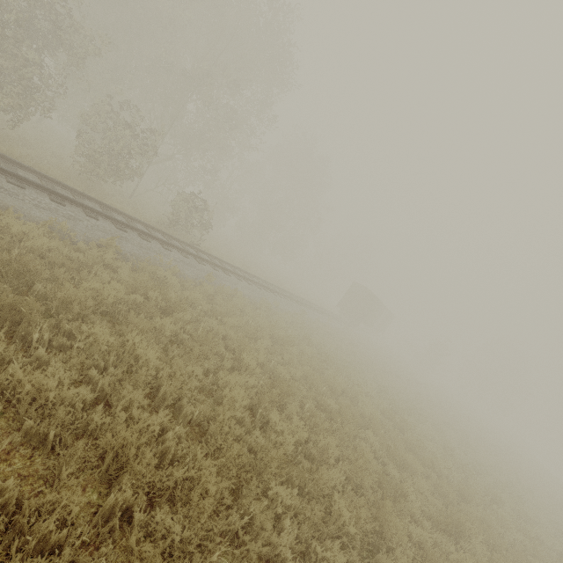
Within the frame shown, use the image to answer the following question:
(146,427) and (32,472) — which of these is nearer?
(32,472)

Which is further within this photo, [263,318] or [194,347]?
[263,318]

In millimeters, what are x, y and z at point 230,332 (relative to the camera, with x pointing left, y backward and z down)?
(1628, -9062, 1628)

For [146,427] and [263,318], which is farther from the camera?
[263,318]

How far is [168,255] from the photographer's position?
11445 mm

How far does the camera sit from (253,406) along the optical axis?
6.69 metres

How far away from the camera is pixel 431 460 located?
9.97m

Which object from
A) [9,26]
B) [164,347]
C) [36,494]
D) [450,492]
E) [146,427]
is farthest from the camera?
[9,26]

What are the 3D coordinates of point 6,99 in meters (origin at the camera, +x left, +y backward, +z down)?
(10.64, -10.89, -7.03)

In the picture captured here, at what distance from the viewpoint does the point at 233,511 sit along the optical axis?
383 centimetres

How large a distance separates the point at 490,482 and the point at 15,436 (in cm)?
1811

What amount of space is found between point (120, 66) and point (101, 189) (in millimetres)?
12013

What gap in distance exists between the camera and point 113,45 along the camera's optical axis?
17.4 meters

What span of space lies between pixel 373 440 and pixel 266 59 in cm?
2632

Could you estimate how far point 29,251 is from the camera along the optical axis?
249 inches

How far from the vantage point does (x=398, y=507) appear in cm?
633

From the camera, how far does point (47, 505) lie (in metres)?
2.60

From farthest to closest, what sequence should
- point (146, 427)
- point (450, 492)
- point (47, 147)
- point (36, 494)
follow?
point (47, 147) → point (450, 492) → point (146, 427) → point (36, 494)

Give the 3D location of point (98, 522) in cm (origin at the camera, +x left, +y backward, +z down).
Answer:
(194, -297, 255)

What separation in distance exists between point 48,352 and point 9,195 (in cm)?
541

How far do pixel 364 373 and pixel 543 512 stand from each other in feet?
33.0

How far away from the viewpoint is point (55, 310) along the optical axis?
207 inches
